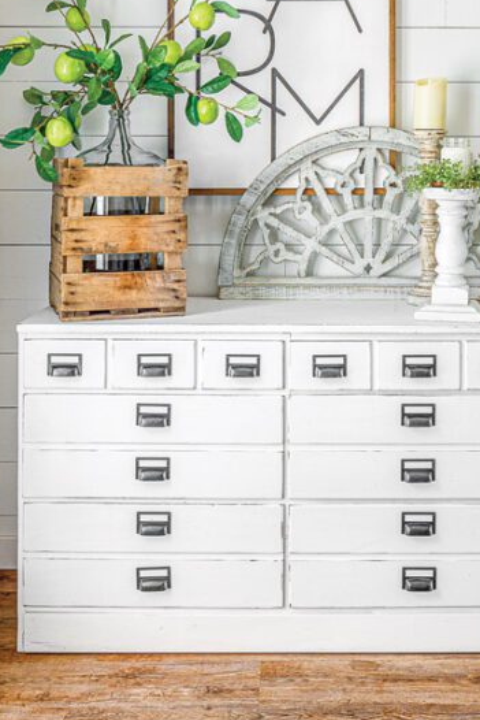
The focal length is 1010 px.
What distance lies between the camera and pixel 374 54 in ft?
9.15

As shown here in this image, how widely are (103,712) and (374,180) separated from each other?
153 centimetres

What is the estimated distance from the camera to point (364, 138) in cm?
279

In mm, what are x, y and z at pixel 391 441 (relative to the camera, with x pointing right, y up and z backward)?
(370, -195, -2466)

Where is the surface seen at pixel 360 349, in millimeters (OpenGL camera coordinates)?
(291, 26, -2434)

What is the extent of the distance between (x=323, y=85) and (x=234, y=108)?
346mm

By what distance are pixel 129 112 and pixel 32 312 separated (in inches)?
25.2

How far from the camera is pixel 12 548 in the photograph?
3065mm

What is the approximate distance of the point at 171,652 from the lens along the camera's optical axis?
8.39ft

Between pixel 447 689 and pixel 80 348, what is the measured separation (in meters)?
1.16

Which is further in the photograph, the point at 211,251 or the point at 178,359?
the point at 211,251

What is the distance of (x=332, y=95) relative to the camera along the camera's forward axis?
2811 millimetres

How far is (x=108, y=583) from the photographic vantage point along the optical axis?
2.54 m

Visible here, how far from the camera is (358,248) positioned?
2.86 metres

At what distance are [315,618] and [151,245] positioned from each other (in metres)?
1.00

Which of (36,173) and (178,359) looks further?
(36,173)

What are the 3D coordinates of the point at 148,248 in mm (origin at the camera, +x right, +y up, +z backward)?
(-228, 279, -2504)

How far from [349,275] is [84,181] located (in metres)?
0.83

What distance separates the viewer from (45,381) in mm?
2473

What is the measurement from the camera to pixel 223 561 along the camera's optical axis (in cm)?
252
